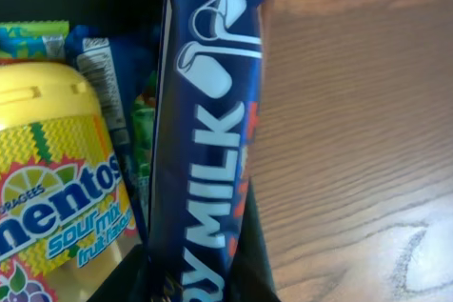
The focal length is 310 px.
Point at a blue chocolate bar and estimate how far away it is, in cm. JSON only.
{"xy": [210, 63], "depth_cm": 6.2}
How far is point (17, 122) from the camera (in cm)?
9.0
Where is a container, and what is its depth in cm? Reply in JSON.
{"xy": [26, 160], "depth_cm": 9.0}
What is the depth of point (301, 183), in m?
0.21
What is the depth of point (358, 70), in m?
0.24
